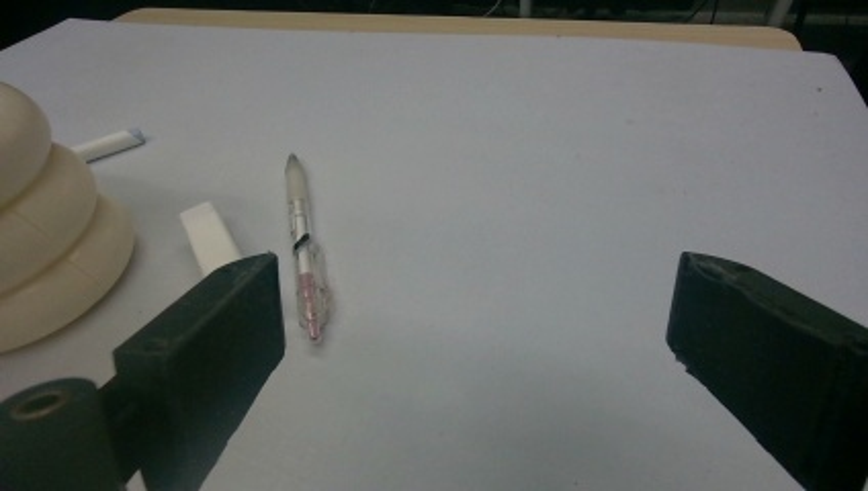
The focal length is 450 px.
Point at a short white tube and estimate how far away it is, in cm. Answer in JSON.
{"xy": [209, 236], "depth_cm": 22.9}
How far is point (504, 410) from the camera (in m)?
0.17
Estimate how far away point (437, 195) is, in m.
0.26
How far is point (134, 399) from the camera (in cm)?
5.9
